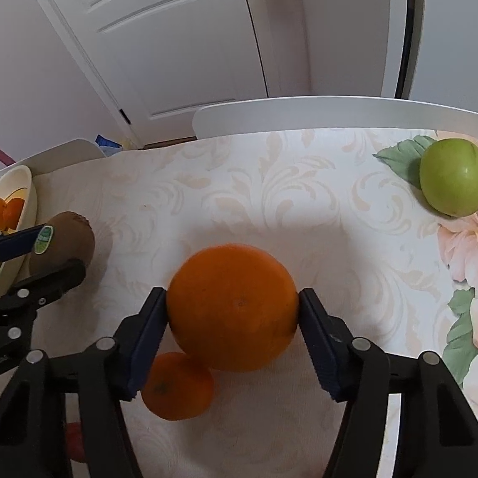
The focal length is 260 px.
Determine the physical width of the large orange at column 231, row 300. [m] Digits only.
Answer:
0.057
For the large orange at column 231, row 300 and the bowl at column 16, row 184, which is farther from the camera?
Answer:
bowl
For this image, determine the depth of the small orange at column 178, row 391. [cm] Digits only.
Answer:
9.8
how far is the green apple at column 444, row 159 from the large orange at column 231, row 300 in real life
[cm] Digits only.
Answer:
14.0
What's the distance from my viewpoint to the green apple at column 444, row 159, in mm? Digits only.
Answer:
104
